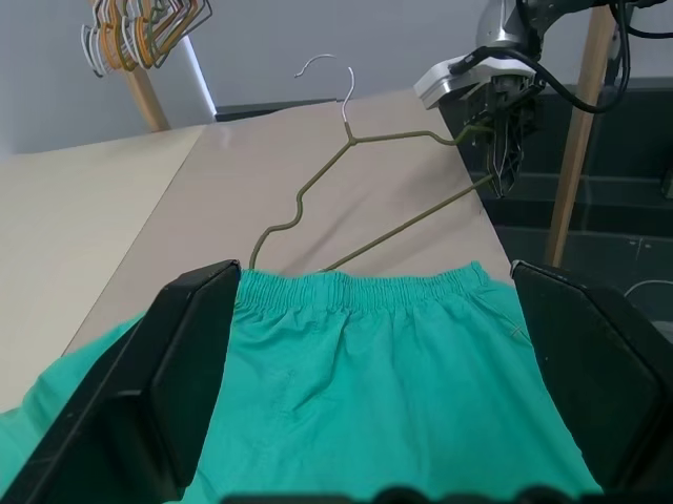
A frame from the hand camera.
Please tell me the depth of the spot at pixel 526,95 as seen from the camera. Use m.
0.354 m.
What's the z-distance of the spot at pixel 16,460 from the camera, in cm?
24.5 cm.
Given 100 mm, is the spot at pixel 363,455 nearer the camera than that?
No.
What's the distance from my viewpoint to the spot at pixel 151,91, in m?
0.723 m.
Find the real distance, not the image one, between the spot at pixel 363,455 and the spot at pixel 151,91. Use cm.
71.9 cm.
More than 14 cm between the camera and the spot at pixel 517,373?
Yes.
